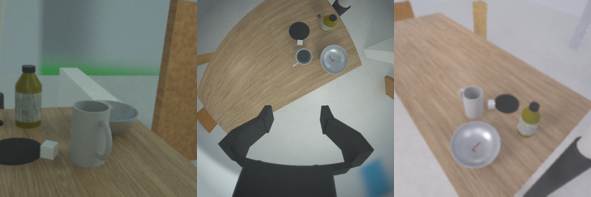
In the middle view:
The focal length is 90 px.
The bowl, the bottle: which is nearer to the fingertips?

bottle

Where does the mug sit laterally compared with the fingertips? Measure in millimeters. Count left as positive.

-9

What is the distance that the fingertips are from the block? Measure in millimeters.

399

